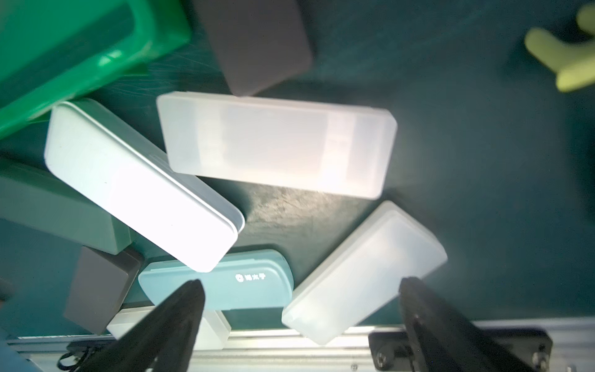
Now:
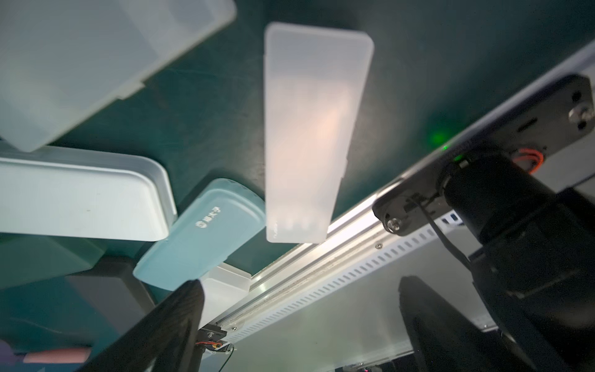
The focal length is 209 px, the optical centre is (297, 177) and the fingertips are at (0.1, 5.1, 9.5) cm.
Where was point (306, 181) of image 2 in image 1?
[339, 296]
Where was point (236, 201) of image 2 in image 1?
[280, 277]
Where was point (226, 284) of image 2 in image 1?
[210, 327]
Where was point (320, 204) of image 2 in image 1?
[339, 318]
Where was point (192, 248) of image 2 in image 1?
[214, 288]
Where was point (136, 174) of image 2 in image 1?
[231, 224]
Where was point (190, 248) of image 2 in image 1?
[211, 287]
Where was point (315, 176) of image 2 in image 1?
[348, 296]
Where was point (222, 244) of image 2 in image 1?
[238, 299]
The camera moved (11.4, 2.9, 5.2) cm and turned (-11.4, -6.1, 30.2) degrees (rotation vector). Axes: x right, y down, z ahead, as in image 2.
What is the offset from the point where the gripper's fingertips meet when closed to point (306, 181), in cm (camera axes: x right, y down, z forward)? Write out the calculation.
Same point in image 1: (339, 296)
Lens distortion: small
With the camera's turn undone = (339, 296) rotated by (11.4, 6.1, -30.2) degrees = (400, 211)
Disparity in x = 400 - 306 = 94 px
Pixels from centre = 400 - 297 = 103 px
Depth = (focal length × move right - pixels from centre × move ahead) / disparity = (209 × 11.4 - 103 × 5.2) / 94 = (2382.6 - 535.6) / 94 = 1847 / 94 = 19.6 cm
Right of the camera = (x - centre x) × depth / focal length = (306 - 297) × 19.6 / 209 = 0.8 cm
Down from the camera = (y - centre y) × depth / focal length = (181 - 177) × 19.6 / 209 = 0.4 cm
From the fingertips = (right, down, depth) - fingertips = (0.8, 0.4, 19.6) - (0.1, 5.1, 9.5) = (0.7, -4.7, 10.1) cm
If I closed now, would that point be between the fingertips? no
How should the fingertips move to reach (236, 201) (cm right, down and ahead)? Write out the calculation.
Same point in image 1: (280, 277)
Lens distortion: small
With the camera's turn undone = (280, 277) rotated by (11.4, 6.1, -30.2) degrees = (341, 222)
Disparity in x = 341 - 236 = 105 px
Pixels from centre = 341 - 297 = 44 px
Depth = (focal length × move right - pixels from centre × move ahead) / disparity = (209 × 11.4 - 44 × 5.2) / 105 = (2382.6 - 228.8) / 105 = 2153.8 / 105 = 20.5 cm
Right of the camera ≈ -5.9 cm
Down from the camera ≈ 2.1 cm
From the fingertips = (right, down, depth) - fingertips = (-5.9, 2.1, 20.5) - (0.1, 5.1, 9.5) = (-6.0, -3.0, 11.0) cm
If I closed now, would that point be between the fingertips? no
